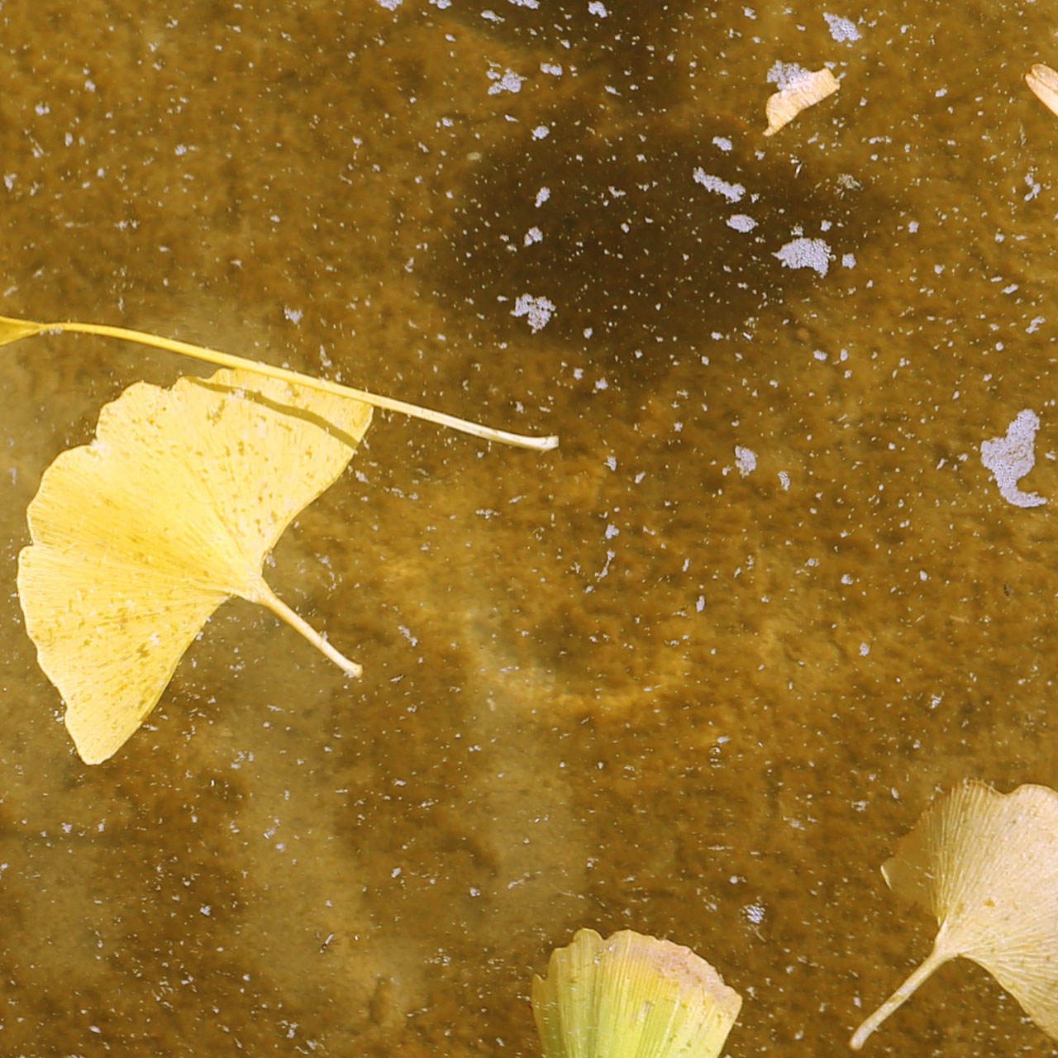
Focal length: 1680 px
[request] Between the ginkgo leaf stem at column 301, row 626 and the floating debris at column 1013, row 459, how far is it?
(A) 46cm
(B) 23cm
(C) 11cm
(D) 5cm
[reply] (C)
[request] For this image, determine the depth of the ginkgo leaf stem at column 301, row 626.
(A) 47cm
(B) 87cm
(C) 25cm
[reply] (C)
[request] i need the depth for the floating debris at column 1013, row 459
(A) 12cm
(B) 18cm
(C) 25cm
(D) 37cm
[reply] (C)
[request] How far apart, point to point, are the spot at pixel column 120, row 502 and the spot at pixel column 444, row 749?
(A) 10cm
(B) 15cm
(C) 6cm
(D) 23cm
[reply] (C)
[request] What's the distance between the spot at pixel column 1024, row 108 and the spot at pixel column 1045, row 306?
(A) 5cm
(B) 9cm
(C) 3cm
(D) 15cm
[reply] (C)
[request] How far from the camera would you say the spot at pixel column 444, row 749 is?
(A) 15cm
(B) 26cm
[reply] (B)
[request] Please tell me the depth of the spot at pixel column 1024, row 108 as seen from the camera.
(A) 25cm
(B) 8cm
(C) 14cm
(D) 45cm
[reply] (A)
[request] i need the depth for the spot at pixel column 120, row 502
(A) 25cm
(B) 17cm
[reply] (A)
